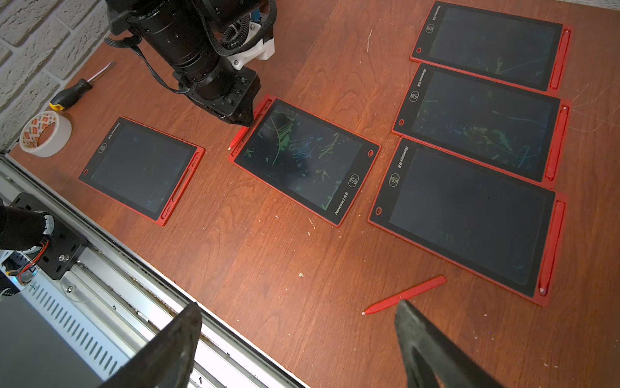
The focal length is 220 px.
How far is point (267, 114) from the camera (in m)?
0.387
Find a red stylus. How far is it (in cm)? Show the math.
Position in the image: (438, 280)
Opposite edges: (361, 314), (446, 278)
Apparent span = sqrt((446 - 361)^2 + (314 - 278)^2) = 92 px
Real span ≈ 11.8 cm
Depth = focal length * real span / apparent span = 220 * 11.8 / 92 = 28.2 cm
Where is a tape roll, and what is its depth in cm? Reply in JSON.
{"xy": [50, 148], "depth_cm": 42.0}
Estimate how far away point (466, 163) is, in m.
0.323
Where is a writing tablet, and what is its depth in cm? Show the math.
Position in the image: (485, 219)
Opposite edges: (456, 263), (494, 170)
Apparent span = sqrt((494 - 456)^2 + (263 - 170)^2) = 100 px
Real span ≈ 14.1 cm
Depth = focal length * real span / apparent span = 220 * 14.1 / 100 = 31.0 cm
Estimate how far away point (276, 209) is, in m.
0.338
